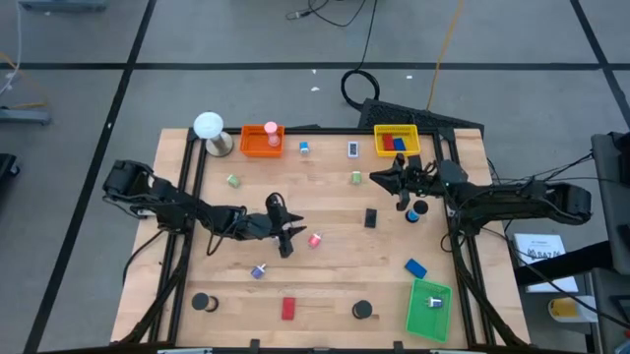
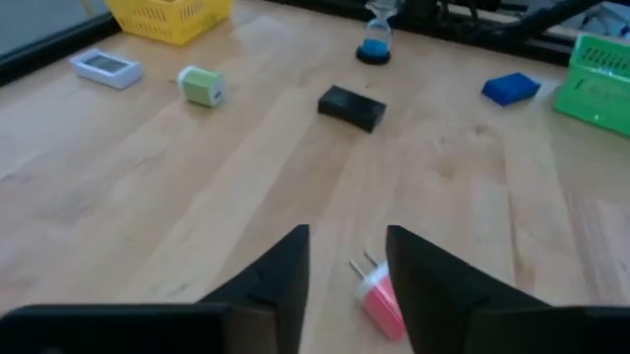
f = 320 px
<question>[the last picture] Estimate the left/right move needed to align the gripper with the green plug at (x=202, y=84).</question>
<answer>Left by 12.0 centimetres</answer>
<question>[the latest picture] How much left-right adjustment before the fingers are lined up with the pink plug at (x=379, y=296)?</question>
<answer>Right by 2.3 centimetres</answer>
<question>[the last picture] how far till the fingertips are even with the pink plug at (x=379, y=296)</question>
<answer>Roughly 4.5 centimetres</answer>
